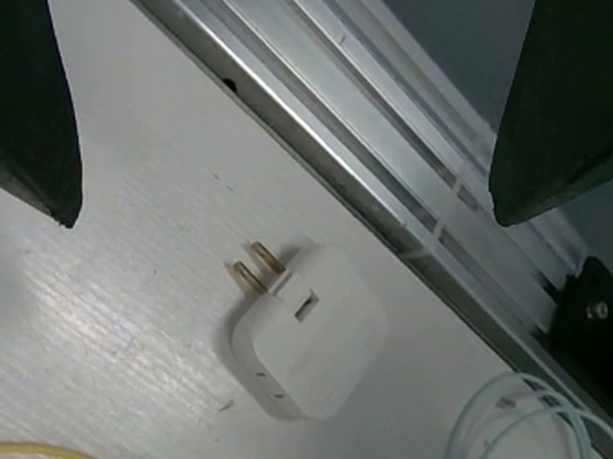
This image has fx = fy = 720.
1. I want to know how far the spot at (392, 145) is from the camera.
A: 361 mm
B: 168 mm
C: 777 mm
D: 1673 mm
A
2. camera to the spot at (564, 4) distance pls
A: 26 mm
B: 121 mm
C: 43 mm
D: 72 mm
B
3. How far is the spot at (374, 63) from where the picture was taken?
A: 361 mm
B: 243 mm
A
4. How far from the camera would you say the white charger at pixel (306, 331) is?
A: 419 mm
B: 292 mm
B
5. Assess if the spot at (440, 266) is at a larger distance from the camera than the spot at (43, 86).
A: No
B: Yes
B
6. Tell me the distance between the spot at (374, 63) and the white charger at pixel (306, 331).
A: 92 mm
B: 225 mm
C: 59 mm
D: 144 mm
D
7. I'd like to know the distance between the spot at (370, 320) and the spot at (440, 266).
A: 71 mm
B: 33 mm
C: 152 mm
A
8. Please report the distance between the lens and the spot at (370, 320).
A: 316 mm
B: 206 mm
A
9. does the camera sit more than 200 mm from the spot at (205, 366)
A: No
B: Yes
B
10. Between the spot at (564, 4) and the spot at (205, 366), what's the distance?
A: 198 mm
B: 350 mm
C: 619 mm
A
